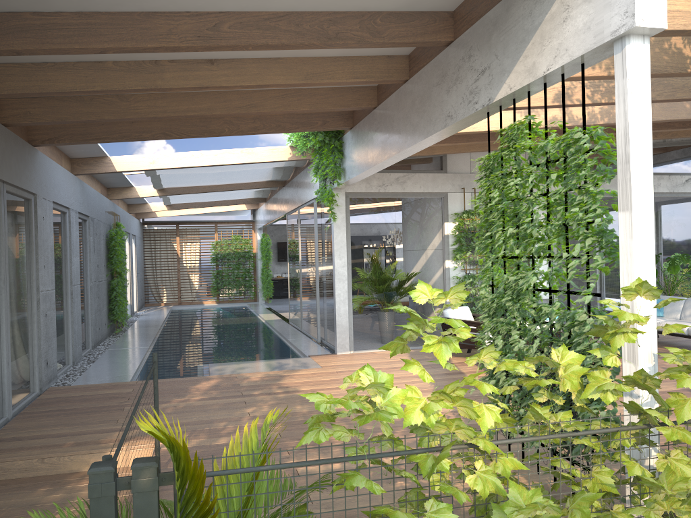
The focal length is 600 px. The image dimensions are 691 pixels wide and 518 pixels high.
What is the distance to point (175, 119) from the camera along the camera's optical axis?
7884mm

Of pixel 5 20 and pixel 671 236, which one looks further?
pixel 671 236

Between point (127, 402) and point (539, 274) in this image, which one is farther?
point (127, 402)

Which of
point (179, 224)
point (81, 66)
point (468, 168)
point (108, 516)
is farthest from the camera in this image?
point (179, 224)

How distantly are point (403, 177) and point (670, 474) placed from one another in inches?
320

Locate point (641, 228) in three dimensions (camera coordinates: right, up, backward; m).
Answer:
(1.55, 0.16, -3.13)

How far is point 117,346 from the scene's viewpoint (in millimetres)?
11514

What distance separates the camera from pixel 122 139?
7728 mm

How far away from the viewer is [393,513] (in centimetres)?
200

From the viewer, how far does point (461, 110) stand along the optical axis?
498 cm

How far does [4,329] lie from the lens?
618cm

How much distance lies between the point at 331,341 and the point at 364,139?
163 inches

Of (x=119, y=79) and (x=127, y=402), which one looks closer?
(x=119, y=79)

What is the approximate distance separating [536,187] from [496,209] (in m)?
0.50

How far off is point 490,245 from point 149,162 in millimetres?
7398

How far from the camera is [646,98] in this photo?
314 cm

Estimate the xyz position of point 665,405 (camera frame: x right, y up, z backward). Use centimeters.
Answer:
(131, -60, -246)

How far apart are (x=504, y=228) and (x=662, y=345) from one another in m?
6.78

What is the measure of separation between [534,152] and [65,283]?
7.64 meters

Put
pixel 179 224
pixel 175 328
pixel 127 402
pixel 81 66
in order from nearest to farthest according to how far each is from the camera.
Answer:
1. pixel 81 66
2. pixel 127 402
3. pixel 175 328
4. pixel 179 224

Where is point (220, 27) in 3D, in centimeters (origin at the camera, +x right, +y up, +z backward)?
(-97, 181, -467)

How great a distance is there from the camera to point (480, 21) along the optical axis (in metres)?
4.62

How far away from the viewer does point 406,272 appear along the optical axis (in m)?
10.1
